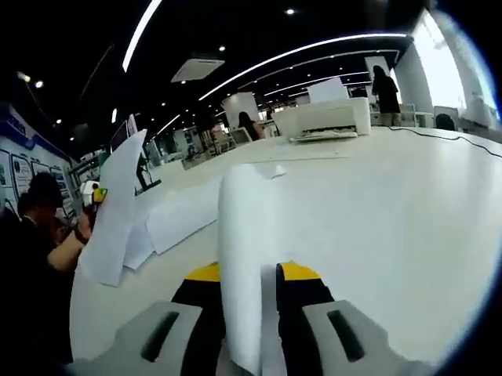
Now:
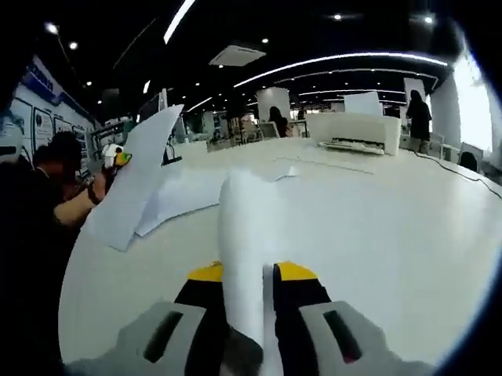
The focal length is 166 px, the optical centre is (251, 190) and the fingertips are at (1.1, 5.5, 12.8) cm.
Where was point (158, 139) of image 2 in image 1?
[129, 168]
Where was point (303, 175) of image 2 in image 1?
[285, 173]
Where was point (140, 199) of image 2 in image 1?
[124, 231]
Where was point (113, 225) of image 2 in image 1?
[102, 262]
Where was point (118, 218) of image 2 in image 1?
[106, 254]
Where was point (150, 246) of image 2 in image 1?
[142, 277]
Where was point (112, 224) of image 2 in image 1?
[101, 261]
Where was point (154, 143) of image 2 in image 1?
[126, 174]
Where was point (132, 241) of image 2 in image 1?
[123, 275]
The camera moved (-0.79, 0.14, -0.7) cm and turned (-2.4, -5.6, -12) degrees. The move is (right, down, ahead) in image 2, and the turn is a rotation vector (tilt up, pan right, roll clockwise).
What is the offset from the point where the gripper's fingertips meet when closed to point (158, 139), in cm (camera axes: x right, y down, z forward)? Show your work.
In image 1: (129, 168)
Lens distortion: too large to triangulate
Depth ≈ 25.7 cm
Right of the camera ≈ -16.9 cm
Down from the camera ≈ -9.3 cm
Offset = (right, down, depth) - fingertips = (-16.9, -9.3, 25.7) - (1.1, 5.5, 12.8) = (-18.0, -14.8, 12.9) cm
Between the fingers? no
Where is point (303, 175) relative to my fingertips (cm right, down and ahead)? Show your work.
In image 1: (285, 173)
Lens distortion: small
With the camera's turn undone = (285, 173) rotated by (2.4, 5.6, 12) degrees = (306, 175)
Disparity in x = 306 - 303 = 3 px, too small to triangulate
Depth ≈ 33.1 cm
Right of the camera ≈ 10.8 cm
Down from the camera ≈ -3.1 cm
Offset = (right, down, depth) - fingertips = (10.8, -3.1, 33.1) - (1.1, 5.5, 12.8) = (9.7, -8.6, 20.3) cm
Between the fingers? no
